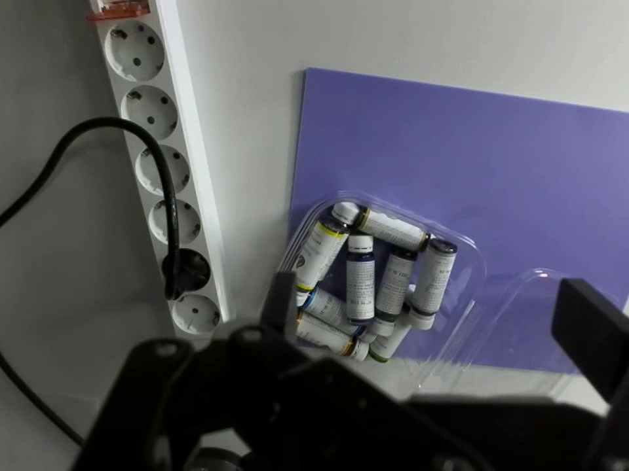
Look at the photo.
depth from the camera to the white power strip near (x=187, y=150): 0.36 m
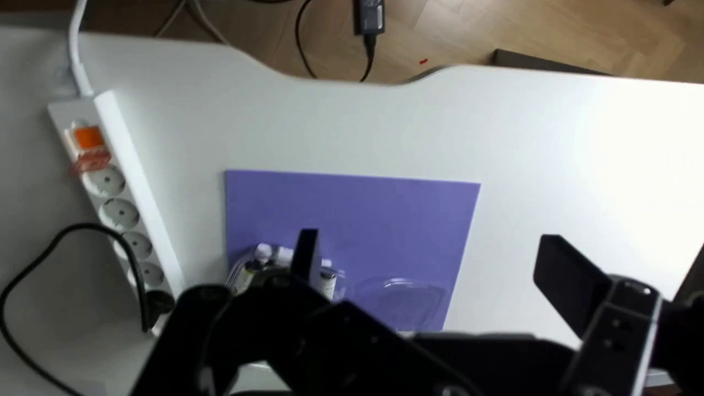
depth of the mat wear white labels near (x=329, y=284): 0.51 m
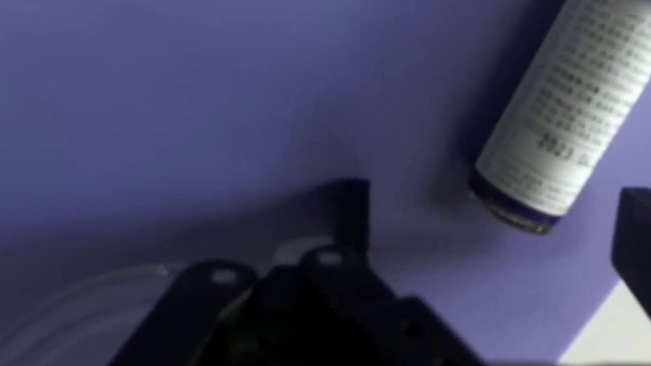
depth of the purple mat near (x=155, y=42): 0.14 m
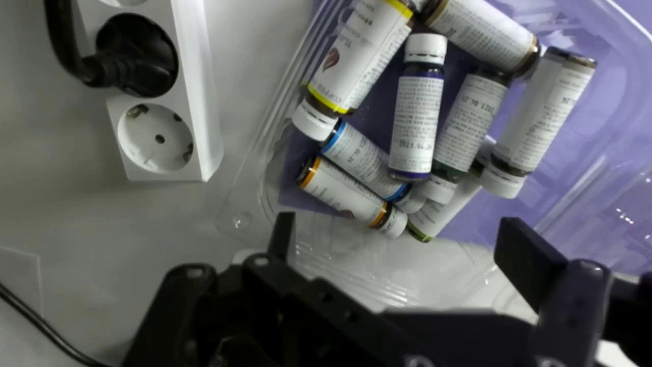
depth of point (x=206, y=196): 0.26 m
